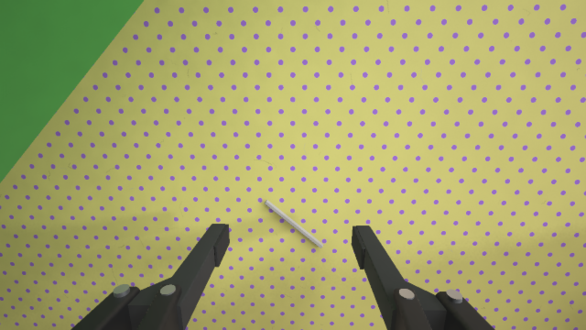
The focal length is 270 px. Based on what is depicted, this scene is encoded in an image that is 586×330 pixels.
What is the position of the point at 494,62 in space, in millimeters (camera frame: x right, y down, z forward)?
(110, -56, 149)

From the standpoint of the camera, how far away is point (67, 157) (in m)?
0.167

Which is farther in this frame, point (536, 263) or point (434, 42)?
point (536, 263)

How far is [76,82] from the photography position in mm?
156

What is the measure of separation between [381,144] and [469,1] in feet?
0.281

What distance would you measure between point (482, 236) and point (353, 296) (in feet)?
0.291

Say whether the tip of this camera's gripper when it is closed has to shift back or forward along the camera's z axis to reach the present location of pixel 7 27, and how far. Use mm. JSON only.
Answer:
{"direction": "back", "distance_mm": 36}

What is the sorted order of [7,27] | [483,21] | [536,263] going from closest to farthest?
[7,27] < [483,21] < [536,263]

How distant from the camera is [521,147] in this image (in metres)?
0.158

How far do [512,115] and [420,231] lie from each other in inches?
3.29

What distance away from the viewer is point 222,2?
0.147m

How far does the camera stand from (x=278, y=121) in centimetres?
15.9

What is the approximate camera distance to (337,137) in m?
0.160

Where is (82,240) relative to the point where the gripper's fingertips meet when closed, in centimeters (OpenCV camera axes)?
(-13.5, 1.4, 3.8)

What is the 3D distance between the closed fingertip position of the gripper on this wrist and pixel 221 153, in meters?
0.064

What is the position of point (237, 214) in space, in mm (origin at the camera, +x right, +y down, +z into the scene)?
(-35, 31, 172)

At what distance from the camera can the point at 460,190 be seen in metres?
0.165

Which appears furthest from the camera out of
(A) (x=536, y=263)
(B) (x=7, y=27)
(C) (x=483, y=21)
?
(A) (x=536, y=263)

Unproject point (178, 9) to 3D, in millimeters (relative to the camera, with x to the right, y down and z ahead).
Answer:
(-62, -84, 148)

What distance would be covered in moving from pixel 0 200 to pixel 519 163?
0.320 m

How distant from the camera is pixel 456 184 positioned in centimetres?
16.4

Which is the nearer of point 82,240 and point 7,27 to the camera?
point 7,27

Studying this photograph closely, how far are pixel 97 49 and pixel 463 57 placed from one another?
19.9 cm

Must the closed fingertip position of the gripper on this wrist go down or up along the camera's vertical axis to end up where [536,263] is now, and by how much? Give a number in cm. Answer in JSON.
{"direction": "down", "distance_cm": 2.7}

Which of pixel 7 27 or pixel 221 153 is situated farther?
pixel 221 153

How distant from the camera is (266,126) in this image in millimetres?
160

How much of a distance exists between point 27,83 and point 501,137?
9.79 inches
